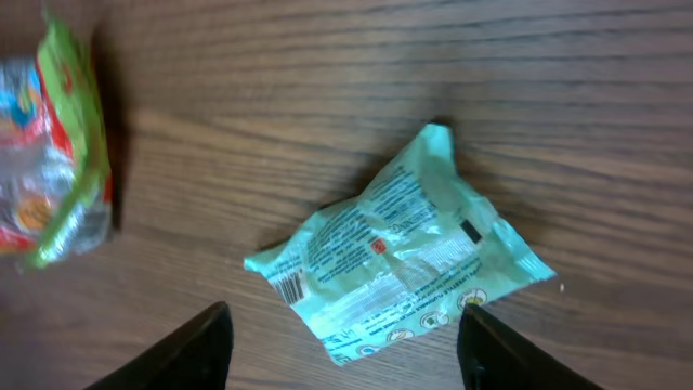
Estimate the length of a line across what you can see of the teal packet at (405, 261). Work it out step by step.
True size ≈ 9.9 cm
Edges: (312, 330), (488, 202)
Size in the image = sqrt((488 - 312)^2 + (330 - 202)^2) = 218 px
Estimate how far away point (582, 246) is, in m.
0.156
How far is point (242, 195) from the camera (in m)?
0.196
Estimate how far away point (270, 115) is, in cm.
17.8
